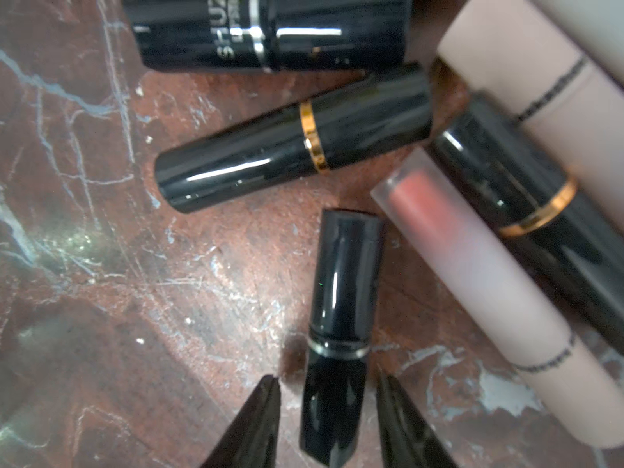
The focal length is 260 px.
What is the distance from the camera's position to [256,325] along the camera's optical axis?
0.10 metres

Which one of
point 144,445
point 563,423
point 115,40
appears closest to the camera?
point 563,423

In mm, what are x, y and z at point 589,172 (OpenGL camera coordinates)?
(68, 14, -60)

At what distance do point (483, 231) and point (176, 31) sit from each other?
9.7cm

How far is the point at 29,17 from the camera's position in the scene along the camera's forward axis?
103 millimetres

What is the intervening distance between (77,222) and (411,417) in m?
0.14

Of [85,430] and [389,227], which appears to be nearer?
[389,227]

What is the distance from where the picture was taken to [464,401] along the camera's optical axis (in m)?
0.09

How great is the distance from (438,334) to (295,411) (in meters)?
0.06

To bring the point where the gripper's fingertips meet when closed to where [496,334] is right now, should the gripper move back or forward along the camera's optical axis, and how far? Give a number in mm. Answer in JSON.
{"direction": "back", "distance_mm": 25}

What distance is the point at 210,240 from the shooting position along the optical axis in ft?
0.33

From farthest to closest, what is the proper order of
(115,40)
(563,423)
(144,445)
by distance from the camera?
(144,445) → (115,40) → (563,423)

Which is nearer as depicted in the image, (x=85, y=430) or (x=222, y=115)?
(x=222, y=115)

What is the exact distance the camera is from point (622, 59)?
58mm

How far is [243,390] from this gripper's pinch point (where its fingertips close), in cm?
3.7

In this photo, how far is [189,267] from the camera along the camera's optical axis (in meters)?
0.10

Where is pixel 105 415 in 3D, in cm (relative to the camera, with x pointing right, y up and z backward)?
(-9.5, -7.8, -12.6)

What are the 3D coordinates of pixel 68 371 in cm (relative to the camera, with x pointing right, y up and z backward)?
(-11.1, -5.9, -12.7)

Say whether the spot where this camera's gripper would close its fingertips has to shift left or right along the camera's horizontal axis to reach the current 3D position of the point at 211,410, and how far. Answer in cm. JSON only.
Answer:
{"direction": "left", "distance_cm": 4.8}

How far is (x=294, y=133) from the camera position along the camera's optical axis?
70 mm

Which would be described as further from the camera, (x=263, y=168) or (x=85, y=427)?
(x=85, y=427)

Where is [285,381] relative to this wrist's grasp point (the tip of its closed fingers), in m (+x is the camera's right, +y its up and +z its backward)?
(-0.016, -0.003, -0.009)

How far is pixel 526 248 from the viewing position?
0.216 feet

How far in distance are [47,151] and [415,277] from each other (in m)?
0.15

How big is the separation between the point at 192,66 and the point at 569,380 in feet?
0.43

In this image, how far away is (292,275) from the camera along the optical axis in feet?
0.32

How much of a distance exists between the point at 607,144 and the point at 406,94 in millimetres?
47
